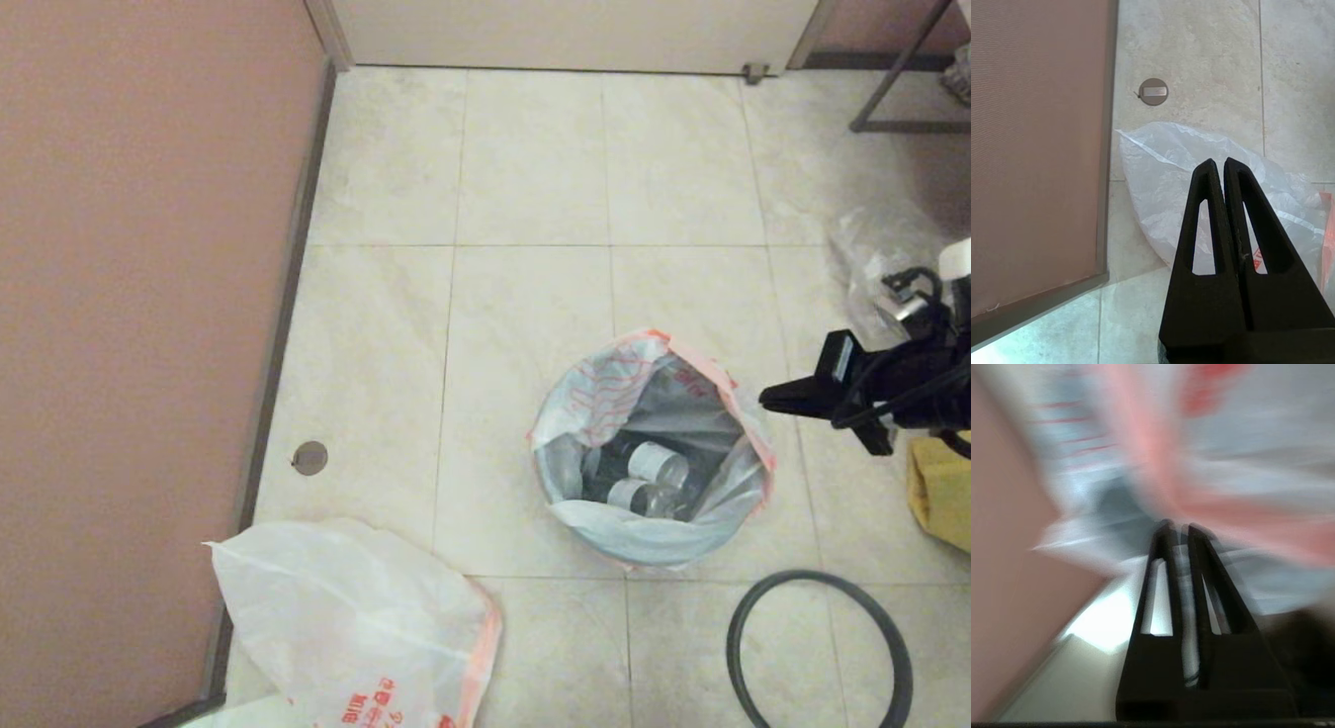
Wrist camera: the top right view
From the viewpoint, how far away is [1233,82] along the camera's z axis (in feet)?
2.31

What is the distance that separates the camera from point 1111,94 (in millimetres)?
693

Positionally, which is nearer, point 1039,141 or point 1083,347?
point 1039,141

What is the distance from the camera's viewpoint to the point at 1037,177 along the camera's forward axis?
1.295ft

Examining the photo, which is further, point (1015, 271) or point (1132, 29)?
point (1132, 29)

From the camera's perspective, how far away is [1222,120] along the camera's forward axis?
2.257 ft

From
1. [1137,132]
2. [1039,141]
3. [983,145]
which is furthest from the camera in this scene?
[1137,132]

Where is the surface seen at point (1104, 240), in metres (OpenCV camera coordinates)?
(-0.083, 0.101, 0.617)

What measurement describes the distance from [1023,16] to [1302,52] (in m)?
0.58

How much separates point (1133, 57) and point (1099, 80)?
0.14m

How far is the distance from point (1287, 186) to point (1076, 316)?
1.429ft

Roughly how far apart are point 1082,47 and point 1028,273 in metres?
0.34

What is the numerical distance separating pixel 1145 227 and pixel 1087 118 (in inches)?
7.53

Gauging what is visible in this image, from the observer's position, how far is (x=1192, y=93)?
2.314 feet

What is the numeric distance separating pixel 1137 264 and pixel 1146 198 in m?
0.17

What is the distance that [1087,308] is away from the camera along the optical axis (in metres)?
0.64

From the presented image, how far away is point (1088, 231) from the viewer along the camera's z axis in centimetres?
55.6

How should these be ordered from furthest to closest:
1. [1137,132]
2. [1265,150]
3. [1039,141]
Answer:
[1265,150]
[1137,132]
[1039,141]

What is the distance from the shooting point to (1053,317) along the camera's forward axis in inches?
25.35

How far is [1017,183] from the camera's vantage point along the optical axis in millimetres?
355

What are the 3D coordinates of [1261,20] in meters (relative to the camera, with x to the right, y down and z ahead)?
(0.237, -0.352, 0.733)

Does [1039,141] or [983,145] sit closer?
[983,145]

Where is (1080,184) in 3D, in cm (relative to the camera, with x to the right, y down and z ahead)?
(-10.5, 0.4, 52.2)
